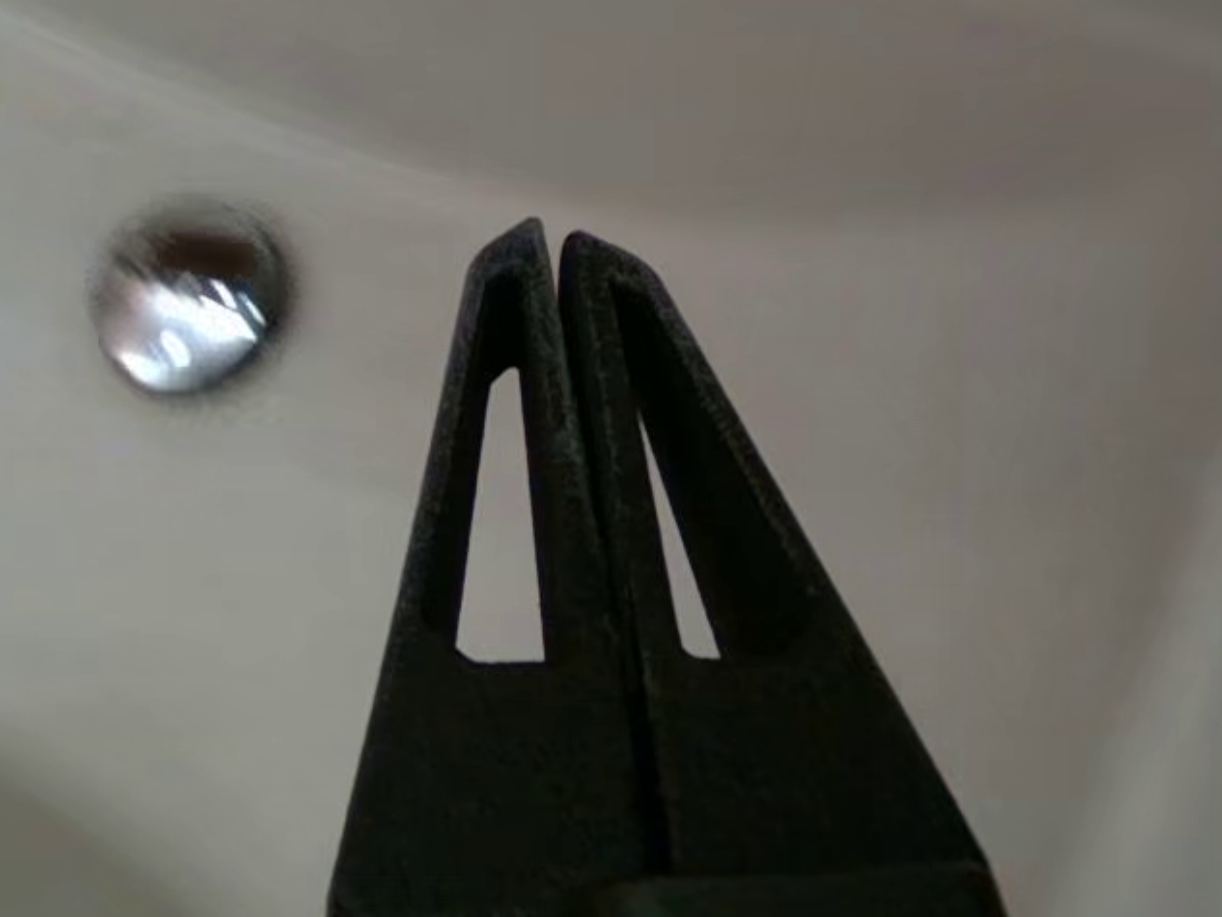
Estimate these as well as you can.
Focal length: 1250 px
In reality, the chrome drain plug near (190, 288) is 0.07 meters wide.
The chrome drain plug near (190, 288) is at a depth of 0.41 meters.
